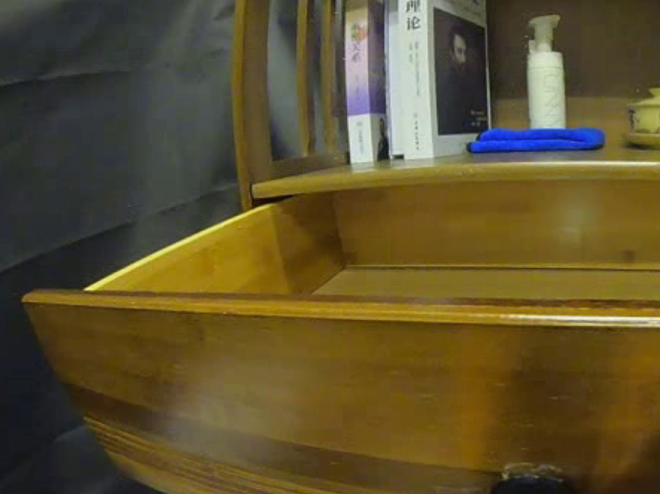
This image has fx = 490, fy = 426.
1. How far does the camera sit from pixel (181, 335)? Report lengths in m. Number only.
0.174
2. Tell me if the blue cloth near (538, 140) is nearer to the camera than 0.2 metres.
no
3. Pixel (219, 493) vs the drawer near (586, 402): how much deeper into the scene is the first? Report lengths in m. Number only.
0.100
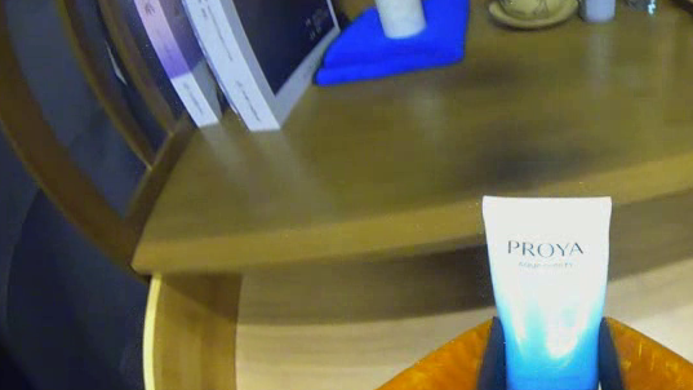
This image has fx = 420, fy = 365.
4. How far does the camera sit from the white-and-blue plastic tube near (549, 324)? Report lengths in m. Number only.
0.120
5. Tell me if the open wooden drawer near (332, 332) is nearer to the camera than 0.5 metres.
yes
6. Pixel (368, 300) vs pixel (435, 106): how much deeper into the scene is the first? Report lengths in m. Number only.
0.052
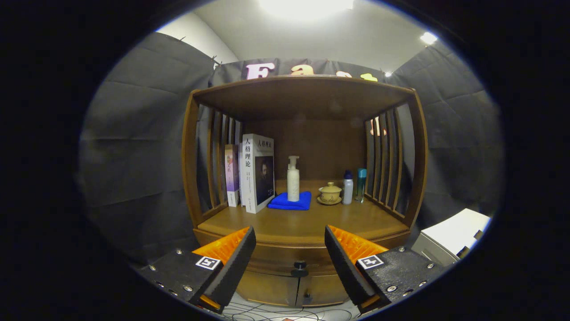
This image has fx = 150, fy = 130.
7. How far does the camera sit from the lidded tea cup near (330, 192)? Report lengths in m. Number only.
0.460
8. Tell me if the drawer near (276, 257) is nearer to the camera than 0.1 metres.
no
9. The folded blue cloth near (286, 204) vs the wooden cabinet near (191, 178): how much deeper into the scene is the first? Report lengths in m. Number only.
0.169
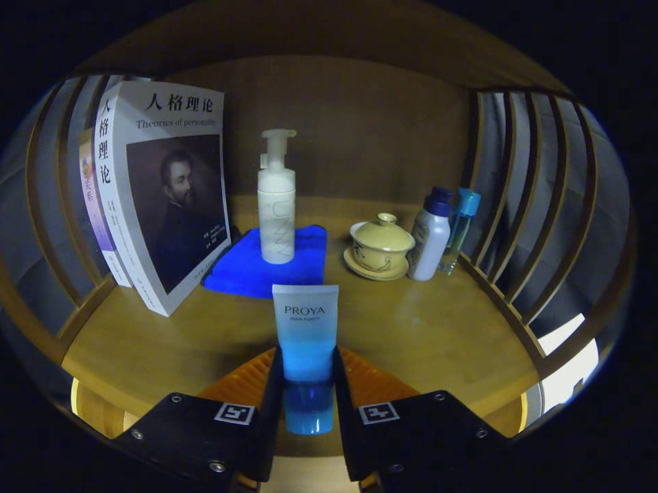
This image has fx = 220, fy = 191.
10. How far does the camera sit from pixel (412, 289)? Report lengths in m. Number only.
0.266
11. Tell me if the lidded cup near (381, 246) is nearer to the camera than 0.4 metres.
yes
